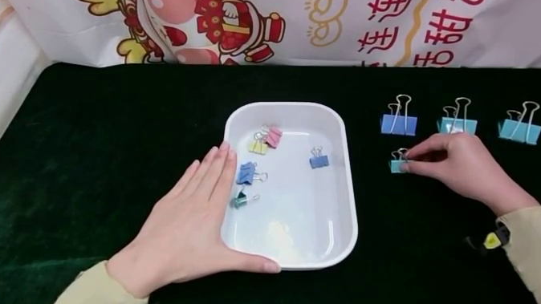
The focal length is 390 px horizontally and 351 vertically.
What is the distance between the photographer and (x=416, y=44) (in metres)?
0.63

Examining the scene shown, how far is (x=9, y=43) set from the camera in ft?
1.98

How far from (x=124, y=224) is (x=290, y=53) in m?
0.40

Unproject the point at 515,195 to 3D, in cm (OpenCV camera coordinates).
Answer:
(27.6, 5.3, 44.8)

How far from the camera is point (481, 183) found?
460mm

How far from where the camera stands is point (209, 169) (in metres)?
0.48

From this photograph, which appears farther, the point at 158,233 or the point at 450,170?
the point at 450,170

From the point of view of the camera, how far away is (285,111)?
0.59m

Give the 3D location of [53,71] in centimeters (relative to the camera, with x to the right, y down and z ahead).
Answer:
(-40.4, -16.5, 70.2)

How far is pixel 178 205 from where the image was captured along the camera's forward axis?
442 mm

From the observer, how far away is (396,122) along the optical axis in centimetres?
59.1

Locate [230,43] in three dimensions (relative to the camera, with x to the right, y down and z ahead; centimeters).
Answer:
(-7.2, -21.9, 67.8)

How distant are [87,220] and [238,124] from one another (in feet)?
0.81

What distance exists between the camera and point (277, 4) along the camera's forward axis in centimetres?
56.3

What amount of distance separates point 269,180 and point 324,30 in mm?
282

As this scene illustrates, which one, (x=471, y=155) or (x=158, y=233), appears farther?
(x=471, y=155)

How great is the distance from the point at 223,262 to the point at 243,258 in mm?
20

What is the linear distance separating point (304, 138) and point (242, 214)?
0.517ft

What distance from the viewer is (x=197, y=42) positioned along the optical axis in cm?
64.4

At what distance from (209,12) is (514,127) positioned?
516 mm
